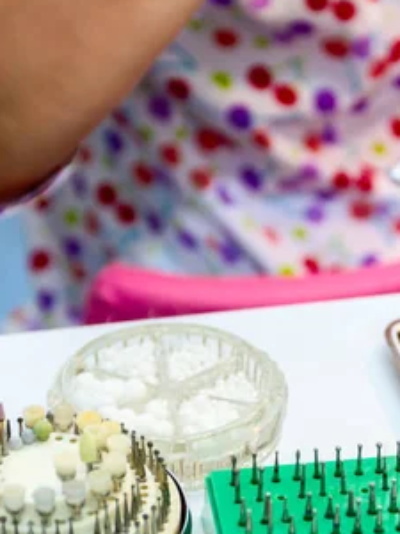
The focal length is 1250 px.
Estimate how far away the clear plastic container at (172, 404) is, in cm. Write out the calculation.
Endpoints: (88, 341), (272, 449)
Real size ≈ 9.5 cm
Size in the image = sqrt((272 - 88)^2 + (449 - 341)^2) = 213 px
Distance = focal length * real size / size in the image = 1250 * 9.5 / 213 = 55.8 cm
